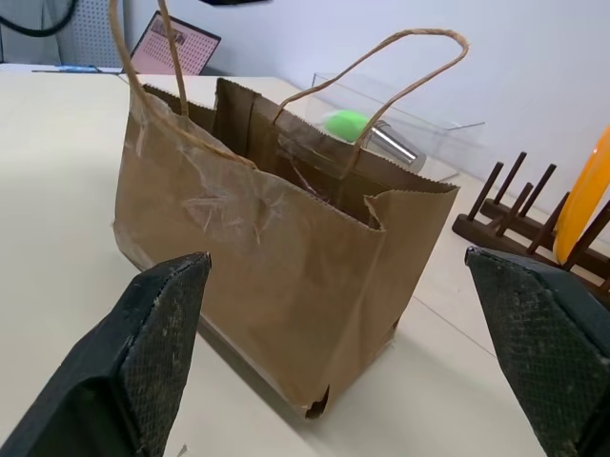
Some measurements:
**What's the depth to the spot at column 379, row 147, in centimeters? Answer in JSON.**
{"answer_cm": 54.9}

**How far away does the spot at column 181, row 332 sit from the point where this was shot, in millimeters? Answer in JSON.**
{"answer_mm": 80}

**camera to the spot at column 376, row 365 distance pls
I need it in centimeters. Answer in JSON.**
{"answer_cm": 25.3}

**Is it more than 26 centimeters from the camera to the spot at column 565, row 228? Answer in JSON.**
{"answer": true}

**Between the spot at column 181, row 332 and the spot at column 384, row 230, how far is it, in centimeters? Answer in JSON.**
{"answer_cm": 9.8}

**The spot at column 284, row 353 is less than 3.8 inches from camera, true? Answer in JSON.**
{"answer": false}

